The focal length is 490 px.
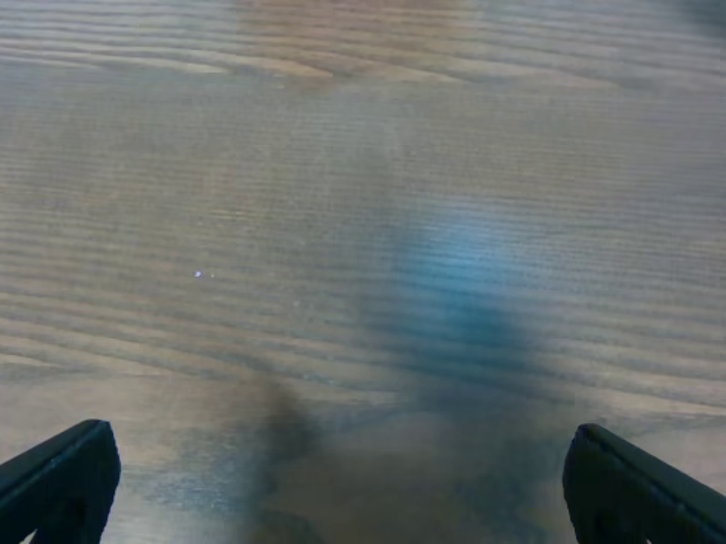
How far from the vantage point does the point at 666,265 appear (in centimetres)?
21.9

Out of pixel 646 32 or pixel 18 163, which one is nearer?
pixel 18 163

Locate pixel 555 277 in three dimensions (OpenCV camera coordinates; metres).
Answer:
(0.082, 0.002, 0.215)

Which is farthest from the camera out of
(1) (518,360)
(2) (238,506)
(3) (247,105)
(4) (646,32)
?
(4) (646,32)

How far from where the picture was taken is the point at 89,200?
0.23m

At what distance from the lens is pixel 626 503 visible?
3.06 inches

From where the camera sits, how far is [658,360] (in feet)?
0.65

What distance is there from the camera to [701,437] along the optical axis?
0.18 metres

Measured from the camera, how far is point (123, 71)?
0.28 meters

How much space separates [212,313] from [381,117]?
13.8cm

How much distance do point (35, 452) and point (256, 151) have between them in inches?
7.77

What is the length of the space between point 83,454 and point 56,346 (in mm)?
137

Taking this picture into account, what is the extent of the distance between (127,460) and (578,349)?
0.18m

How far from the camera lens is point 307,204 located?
23.2 cm

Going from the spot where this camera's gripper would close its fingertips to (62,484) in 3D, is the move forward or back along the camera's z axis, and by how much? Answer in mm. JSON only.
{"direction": "back", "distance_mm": 20}

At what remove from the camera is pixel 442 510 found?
0.552 ft

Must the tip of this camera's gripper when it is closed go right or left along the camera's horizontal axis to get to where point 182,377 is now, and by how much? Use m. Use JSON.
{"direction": "left", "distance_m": 0.065}

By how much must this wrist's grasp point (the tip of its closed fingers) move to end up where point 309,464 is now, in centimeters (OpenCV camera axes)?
(-1.3, 3.5, 7.9)

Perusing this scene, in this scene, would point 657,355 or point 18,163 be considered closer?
point 657,355

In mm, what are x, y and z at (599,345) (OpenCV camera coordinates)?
(94, 29, 200)

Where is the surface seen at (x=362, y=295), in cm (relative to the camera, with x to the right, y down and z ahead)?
(-0.1, 1.0, 20.9)

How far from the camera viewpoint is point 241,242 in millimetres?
221

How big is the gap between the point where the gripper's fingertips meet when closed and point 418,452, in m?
0.09

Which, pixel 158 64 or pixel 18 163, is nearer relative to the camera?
pixel 18 163

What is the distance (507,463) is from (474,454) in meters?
0.01

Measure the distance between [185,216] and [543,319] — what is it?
16.6cm

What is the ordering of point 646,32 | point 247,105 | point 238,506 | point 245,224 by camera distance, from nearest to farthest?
point 238,506 → point 245,224 → point 247,105 → point 646,32
